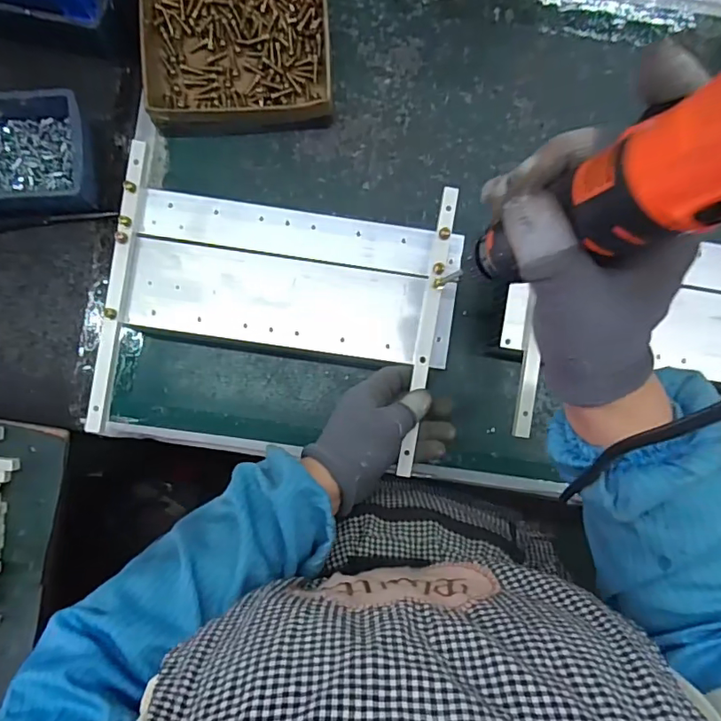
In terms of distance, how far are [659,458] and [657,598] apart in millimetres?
91

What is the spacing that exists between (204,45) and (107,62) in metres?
0.101

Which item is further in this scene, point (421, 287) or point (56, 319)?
point (56, 319)

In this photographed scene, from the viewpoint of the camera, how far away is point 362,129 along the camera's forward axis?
530 mm

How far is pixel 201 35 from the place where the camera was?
0.525 metres

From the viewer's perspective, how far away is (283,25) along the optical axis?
518mm

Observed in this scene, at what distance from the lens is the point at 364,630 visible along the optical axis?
0.732ft

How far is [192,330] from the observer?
1.467ft

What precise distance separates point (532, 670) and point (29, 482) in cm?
48.8

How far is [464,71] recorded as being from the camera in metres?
0.536

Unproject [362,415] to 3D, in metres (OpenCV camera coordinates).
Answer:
(0.001, 0.044, 0.397)

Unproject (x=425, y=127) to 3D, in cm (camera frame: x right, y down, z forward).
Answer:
(6.3, -22.8, 53.1)

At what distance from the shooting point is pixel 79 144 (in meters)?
0.466

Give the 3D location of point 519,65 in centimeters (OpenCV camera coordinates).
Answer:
(15.7, -29.0, 53.9)

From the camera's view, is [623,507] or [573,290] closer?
[573,290]

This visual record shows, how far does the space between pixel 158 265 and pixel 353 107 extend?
0.249 metres

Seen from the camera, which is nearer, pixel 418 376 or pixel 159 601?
pixel 159 601

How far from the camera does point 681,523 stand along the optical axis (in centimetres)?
27.1

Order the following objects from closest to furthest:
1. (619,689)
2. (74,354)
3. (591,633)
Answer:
(619,689), (591,633), (74,354)

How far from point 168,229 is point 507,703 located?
0.427 meters

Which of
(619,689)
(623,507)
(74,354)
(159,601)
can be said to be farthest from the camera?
(74,354)

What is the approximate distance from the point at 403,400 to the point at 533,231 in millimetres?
230

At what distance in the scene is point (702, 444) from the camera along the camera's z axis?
0.262 m
